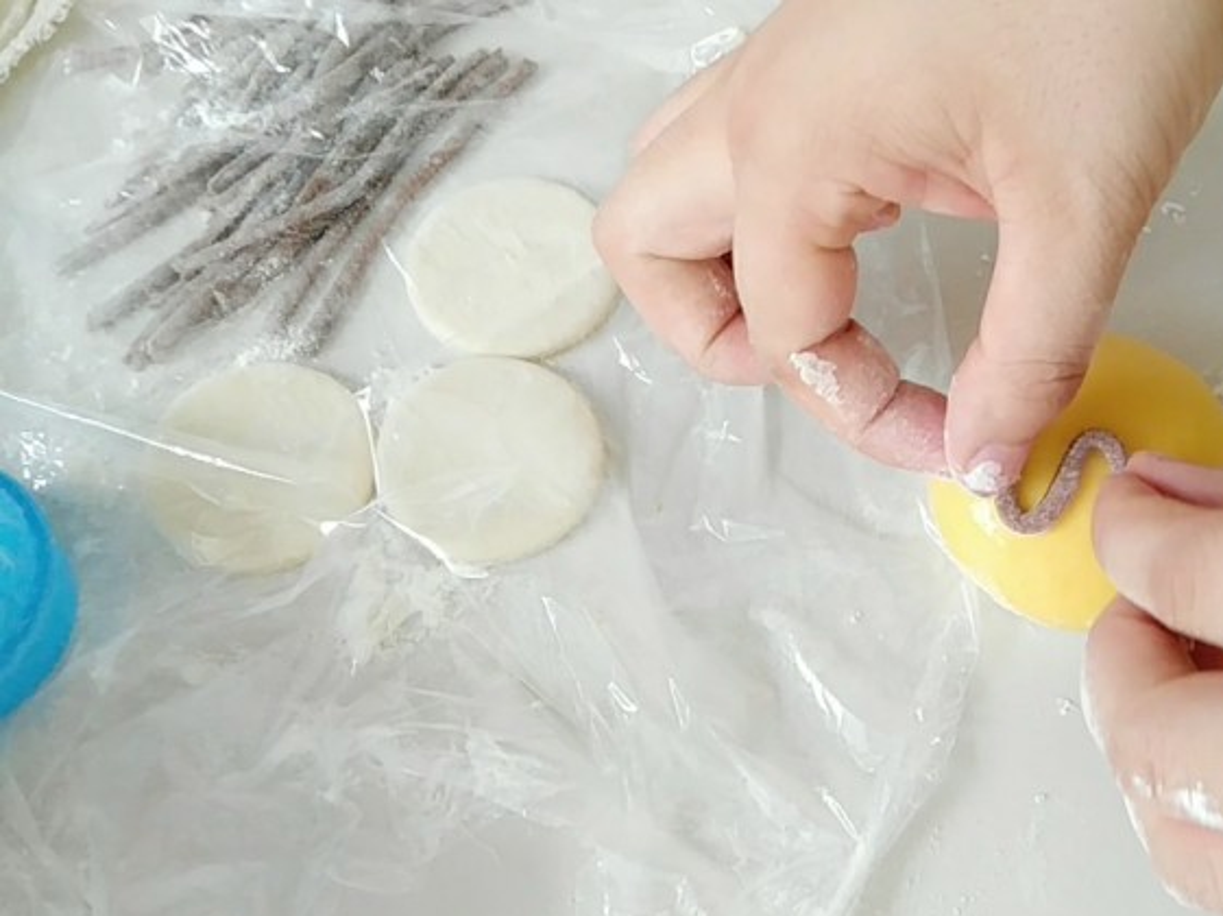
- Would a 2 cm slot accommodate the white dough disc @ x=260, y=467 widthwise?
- no
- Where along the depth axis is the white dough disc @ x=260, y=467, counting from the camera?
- 42.3 cm
